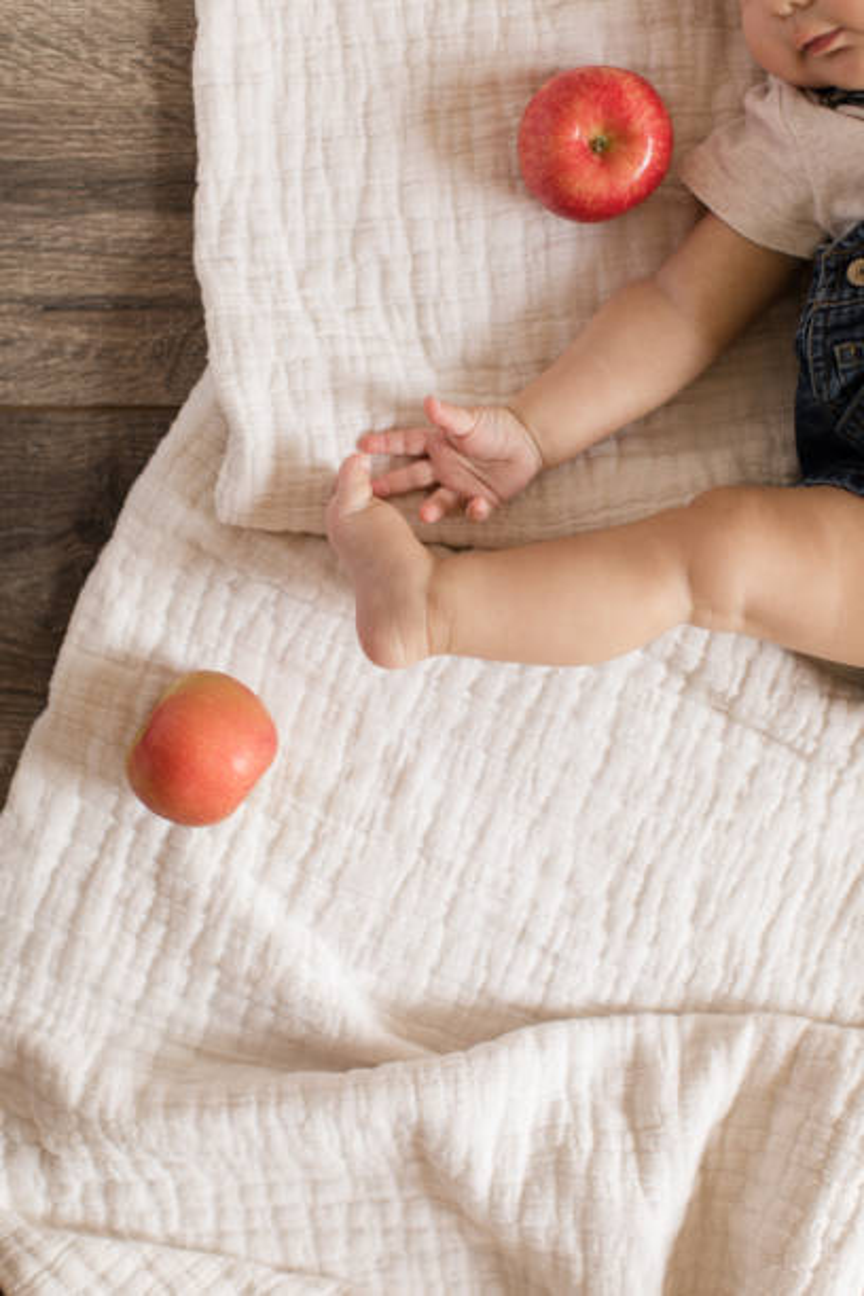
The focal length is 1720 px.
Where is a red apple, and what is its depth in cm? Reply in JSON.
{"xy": [594, 142], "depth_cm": 80.4}
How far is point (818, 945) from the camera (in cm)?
85.0
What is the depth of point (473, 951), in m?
0.85
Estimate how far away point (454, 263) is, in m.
0.84
